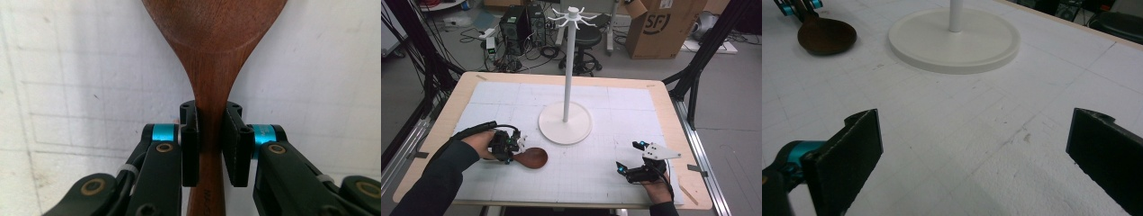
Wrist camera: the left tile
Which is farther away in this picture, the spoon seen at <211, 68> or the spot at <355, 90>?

the spot at <355, 90>

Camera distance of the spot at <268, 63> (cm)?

10.6 cm

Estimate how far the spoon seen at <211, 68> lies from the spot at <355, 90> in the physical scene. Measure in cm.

8.8 cm

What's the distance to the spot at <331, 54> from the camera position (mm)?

103 mm

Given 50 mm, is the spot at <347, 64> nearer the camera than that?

no

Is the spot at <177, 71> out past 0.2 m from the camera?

no

